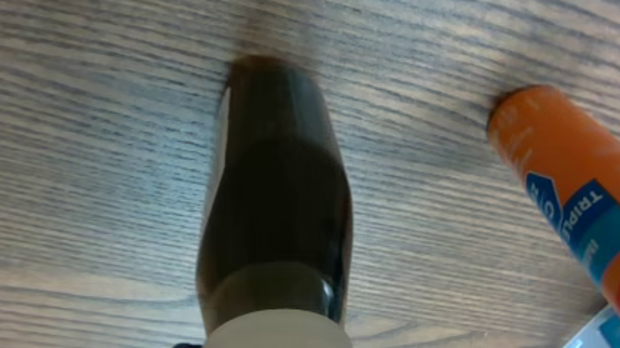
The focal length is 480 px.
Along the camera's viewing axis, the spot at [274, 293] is 3 inches out.
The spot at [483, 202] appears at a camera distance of 7 inches.
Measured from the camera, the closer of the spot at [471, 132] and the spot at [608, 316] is the spot at [471, 132].
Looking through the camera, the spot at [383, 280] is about 8 inches away.
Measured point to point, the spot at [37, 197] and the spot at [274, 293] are 5 inches apart.
